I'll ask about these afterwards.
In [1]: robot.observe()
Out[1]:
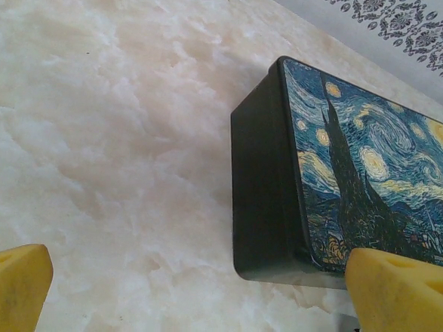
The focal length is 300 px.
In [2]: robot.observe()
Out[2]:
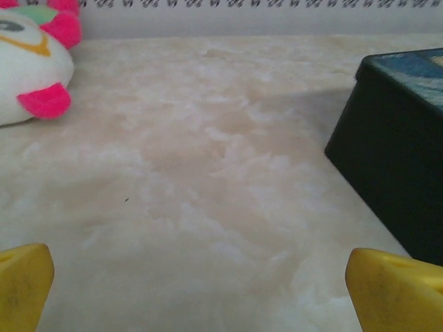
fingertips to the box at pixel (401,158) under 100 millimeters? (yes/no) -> No.
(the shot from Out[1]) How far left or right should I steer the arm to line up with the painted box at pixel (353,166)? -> Right: 120 millimeters.
